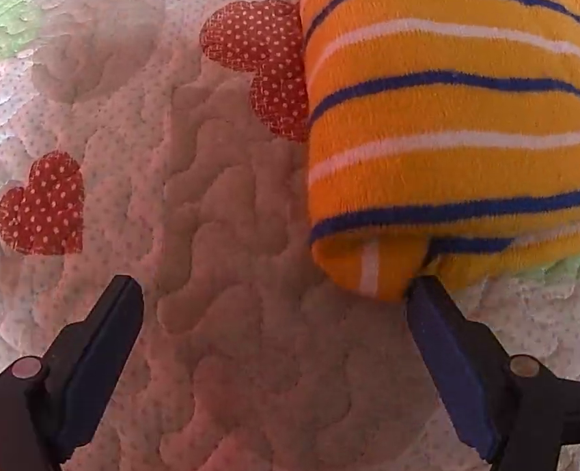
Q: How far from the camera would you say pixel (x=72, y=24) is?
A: About 18.1 cm.
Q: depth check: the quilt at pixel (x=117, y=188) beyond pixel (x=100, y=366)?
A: Yes.
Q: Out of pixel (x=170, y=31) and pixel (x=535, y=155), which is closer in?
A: Pixel (x=535, y=155).
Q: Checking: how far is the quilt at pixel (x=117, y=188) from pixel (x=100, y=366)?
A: About 7.9 cm.
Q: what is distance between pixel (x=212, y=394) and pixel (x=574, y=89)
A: About 16.1 cm.
